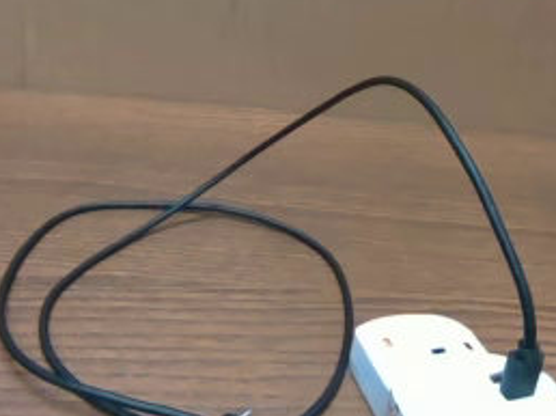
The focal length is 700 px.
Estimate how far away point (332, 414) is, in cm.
32.4
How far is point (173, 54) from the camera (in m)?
0.613
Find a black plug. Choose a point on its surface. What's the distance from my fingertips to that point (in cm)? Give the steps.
Where the fingertips would meet: at (279, 387), depth ~ 9.5 cm
Black plug: at (524, 367), depth ~ 26.6 cm
Ahead = object depth - fingertip depth = 26.6 - 9.5 = 17.1 cm
Right of the fingertips ~ 9.3 cm
Down from the fingertips ~ 5.6 cm
Total distance = sqrt(ahead**2 + right**2 + down**2) = sqrt(17.1**2 + 9.3**2 + 5.6**2) = 20.3 cm
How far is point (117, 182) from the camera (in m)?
0.491
